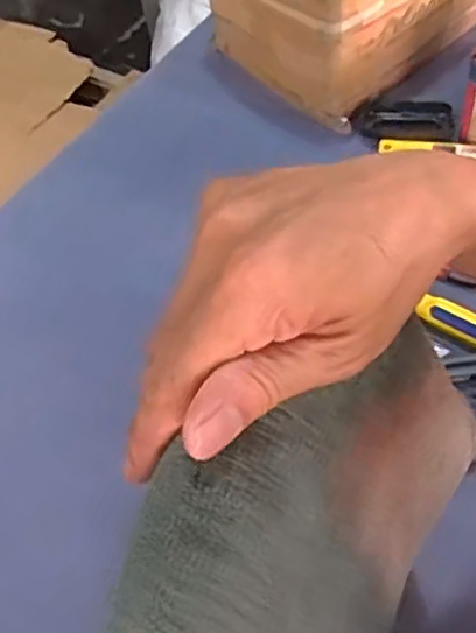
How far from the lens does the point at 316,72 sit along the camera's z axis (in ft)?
2.739

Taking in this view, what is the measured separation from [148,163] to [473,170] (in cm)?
65.9

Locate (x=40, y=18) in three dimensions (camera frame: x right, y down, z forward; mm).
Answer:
(-625, -951, 2300)

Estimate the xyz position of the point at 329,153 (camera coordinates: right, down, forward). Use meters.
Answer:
(0.113, -0.202, 0.891)

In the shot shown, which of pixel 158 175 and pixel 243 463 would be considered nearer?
pixel 243 463

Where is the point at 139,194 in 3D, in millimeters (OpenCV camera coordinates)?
(-116, -148, 875)

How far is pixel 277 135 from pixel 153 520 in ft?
2.439

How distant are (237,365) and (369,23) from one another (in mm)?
680

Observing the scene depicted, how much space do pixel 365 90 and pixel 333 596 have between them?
720 mm

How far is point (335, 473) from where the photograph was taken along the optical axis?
28.1 centimetres

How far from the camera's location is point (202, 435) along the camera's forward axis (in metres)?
0.224

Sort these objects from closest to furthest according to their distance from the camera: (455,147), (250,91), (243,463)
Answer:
(243,463) → (455,147) → (250,91)

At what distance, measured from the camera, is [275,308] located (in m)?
0.227

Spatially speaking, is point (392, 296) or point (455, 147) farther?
point (455, 147)

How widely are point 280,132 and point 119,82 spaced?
45.34 inches

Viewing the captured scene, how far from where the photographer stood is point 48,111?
1.921 m

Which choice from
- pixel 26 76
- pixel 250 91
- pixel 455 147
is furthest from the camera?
pixel 26 76

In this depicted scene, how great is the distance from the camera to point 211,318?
0.229m

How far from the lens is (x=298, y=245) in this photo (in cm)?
23.1

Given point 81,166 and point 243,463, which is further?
point 81,166

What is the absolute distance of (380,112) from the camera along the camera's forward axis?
900 millimetres

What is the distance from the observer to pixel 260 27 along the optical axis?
2.868ft

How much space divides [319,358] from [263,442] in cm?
3.3
